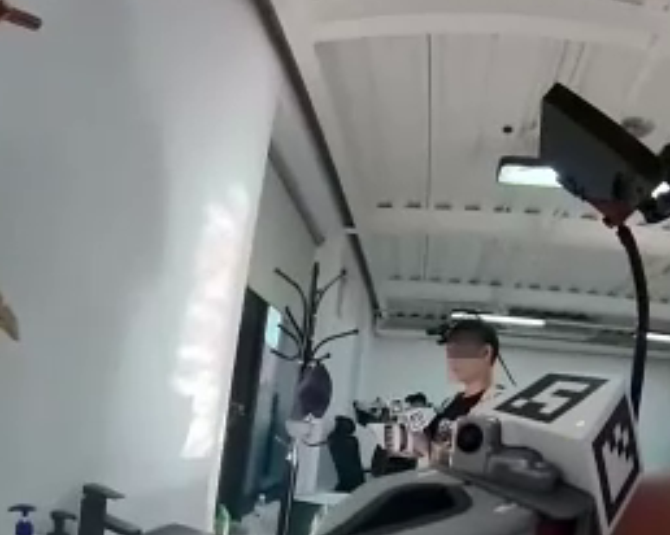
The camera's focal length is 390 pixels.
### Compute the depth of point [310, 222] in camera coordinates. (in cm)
300.0

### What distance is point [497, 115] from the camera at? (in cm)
218.4

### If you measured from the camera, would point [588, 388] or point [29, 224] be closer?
point [588, 388]

